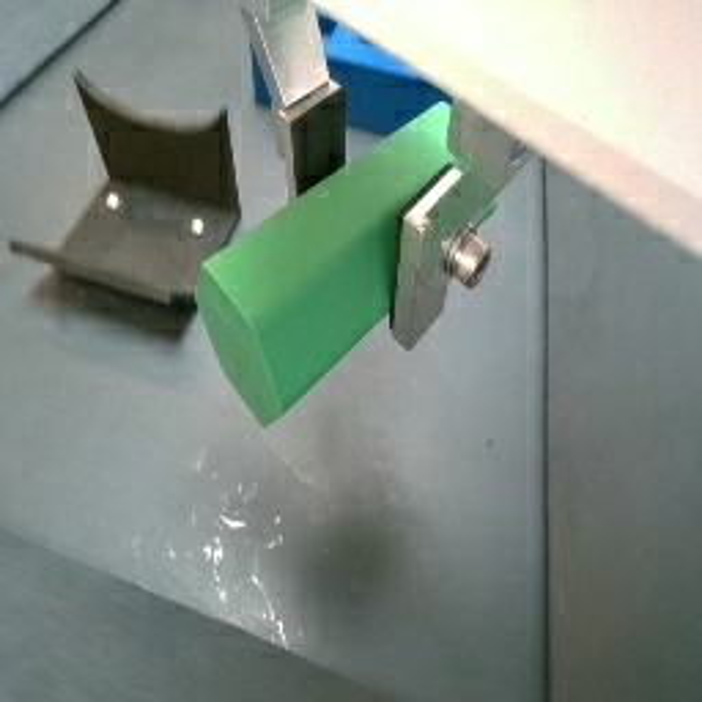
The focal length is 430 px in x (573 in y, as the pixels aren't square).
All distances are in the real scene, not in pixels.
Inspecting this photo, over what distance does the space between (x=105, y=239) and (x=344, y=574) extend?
262 millimetres

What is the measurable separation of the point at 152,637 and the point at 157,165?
26.3 cm

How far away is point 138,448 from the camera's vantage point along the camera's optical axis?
0.262 m

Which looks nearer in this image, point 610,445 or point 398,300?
point 398,300

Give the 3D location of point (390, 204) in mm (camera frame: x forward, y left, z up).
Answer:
(122, -14, 31)

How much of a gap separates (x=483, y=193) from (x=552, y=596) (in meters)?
0.189

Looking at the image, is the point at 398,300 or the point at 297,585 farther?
the point at 297,585

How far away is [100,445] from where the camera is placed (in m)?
0.262

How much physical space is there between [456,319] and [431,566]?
0.138m

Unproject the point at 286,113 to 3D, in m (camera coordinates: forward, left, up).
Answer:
(0.132, 0.017, 0.055)

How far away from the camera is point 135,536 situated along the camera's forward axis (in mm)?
239

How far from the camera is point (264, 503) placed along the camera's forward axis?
0.821 feet

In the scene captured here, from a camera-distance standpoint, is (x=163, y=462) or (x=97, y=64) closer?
(x=163, y=462)

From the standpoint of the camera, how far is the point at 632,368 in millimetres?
244

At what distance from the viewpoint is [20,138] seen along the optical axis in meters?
0.395

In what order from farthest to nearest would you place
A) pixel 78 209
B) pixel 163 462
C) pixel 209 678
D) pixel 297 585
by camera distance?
pixel 78 209 → pixel 163 462 → pixel 297 585 → pixel 209 678

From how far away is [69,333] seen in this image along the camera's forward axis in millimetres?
299

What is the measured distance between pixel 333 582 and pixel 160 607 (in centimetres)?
8.8

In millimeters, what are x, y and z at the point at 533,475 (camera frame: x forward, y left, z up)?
(263, -118, -58)

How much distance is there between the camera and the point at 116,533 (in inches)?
9.40

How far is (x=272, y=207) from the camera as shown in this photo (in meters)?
0.366

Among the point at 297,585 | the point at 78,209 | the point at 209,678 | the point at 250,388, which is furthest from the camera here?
the point at 78,209

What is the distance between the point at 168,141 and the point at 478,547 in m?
0.303
